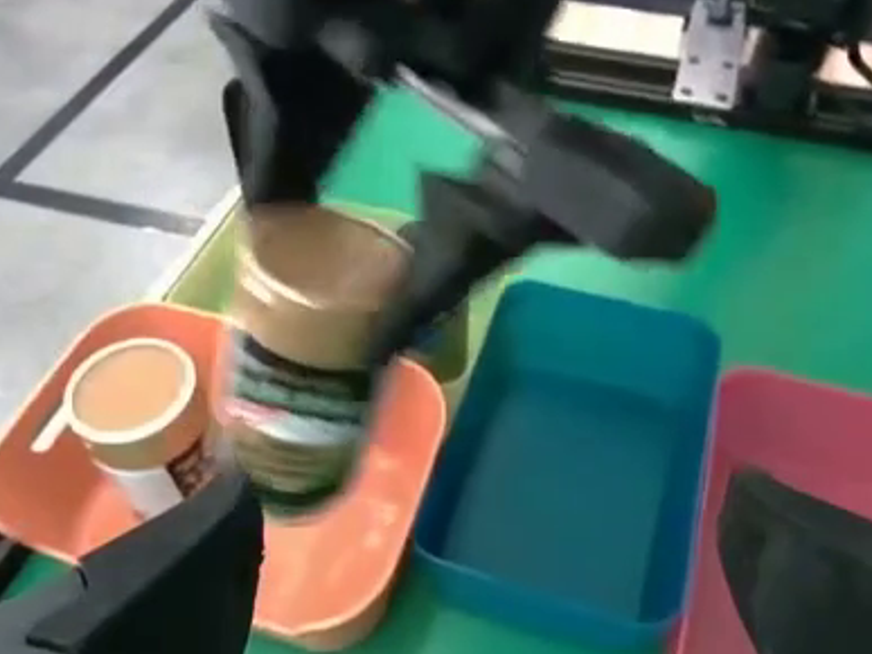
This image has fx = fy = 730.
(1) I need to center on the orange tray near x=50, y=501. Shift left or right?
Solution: left
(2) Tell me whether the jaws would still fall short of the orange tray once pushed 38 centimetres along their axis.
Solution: nope
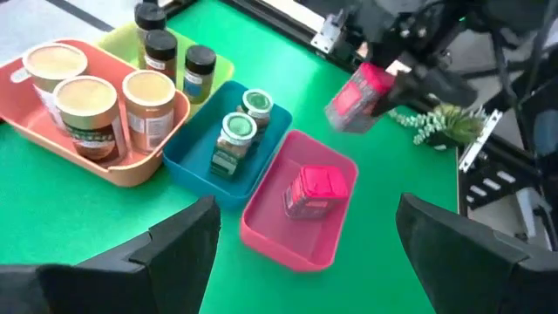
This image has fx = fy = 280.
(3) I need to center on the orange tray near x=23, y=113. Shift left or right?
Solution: left
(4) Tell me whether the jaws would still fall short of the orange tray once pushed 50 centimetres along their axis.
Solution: nope
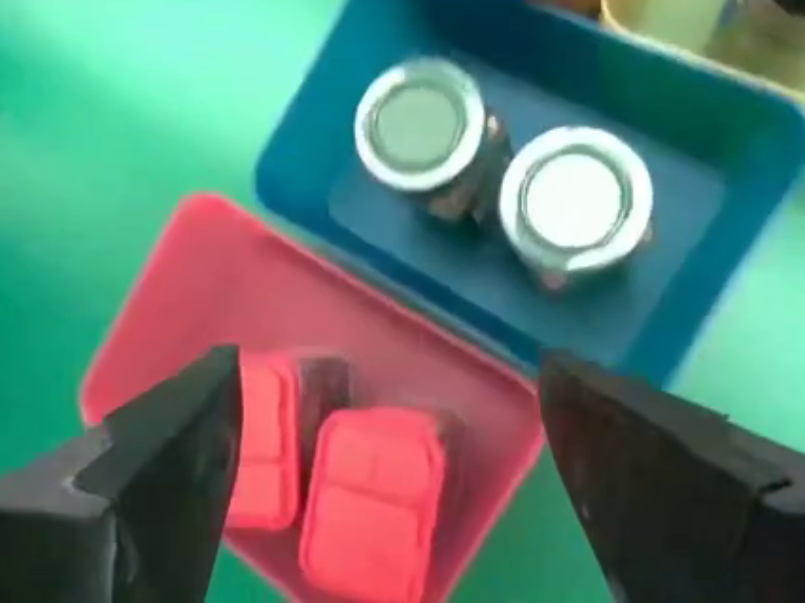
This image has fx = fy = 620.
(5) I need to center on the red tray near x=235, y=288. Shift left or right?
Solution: left
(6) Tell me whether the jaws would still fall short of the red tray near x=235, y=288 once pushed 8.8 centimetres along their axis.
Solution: yep
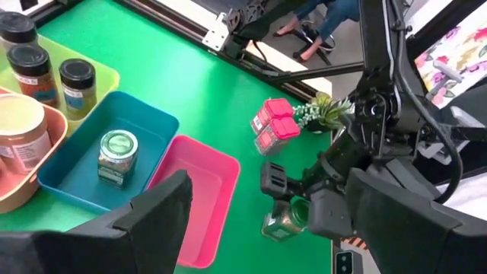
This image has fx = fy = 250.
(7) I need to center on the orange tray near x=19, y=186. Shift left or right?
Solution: left
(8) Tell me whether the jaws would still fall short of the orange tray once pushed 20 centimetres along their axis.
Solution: nope
